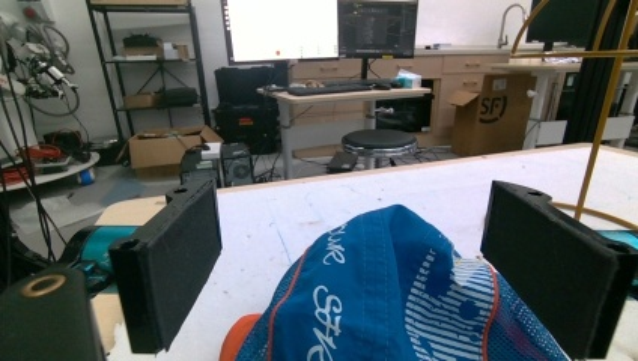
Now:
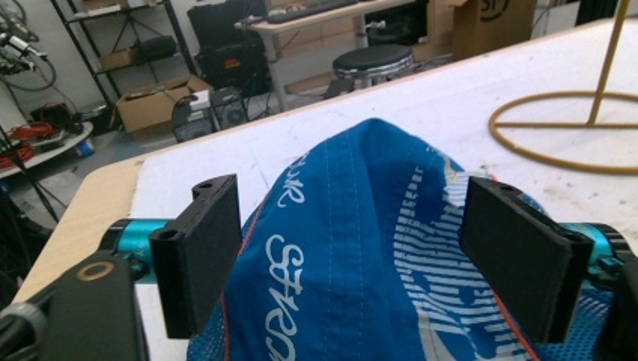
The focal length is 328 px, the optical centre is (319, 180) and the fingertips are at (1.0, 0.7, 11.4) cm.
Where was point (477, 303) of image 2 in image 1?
out of view
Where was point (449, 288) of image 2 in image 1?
[448, 356]
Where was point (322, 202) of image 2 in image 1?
[359, 265]
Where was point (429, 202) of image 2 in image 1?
[438, 279]
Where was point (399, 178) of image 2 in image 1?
[416, 256]
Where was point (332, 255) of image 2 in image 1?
[364, 309]
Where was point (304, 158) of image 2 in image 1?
[343, 228]
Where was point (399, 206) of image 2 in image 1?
[413, 279]
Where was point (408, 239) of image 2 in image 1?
[417, 308]
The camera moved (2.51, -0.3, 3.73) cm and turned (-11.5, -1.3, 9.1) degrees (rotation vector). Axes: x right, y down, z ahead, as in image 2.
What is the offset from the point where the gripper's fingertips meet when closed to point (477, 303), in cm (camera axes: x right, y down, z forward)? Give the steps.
Same point in image 1: out of view, so can't triangulate
Depth ≈ 14.0 cm
Right of the camera = (x − centre x) × depth / focal length = (477 − 319) × 14.0 / 328 = 6.7 cm
Down from the camera = (y − centre y) × depth / focal length = (303 − 180) × 14.0 / 328 = 5.2 cm
From the fingertips = (right, down, depth) − fingertips = (6.7, 5.2, 14.0) − (1.0, 0.7, 11.4) = (5.7, 4.5, 2.6) cm
Between the fingers? no
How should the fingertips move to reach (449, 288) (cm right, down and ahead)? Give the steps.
Same point in image 1: (448, 356)
Lens distortion: small
Without the rotation = (448, 356) rotated by (11.5, 1.3, -9.1) degrees = (466, 259)
Parallax in y = 259 − 288 = -29 px
Pixels from centre = 259 − 180 = 79 px
Depth = (focal length × move down − pixels from centre × move ahead) / parallax = (328 × (-0.3) − 79 × 3.73) / (-29) = (-98.4 − 294.67) / (-29) = -393.07 / (-29) = 13.6 cm
Right of the camera = (x − centre x) × depth / focal length = (449 − 319) × 13.6 / 328 = 5.4 cm
Down from the camera = (y − centre y) × depth / focal length = (288 − 180) × 13.6 / 328 = 4.5 cm
From the fingertips = (right, down, depth) − fingertips = (5.4, 4.5, 13.6) − (1.0, 0.7, 11.4) = (4.4, 3.8, 2.2) cm
Between the fingers? no
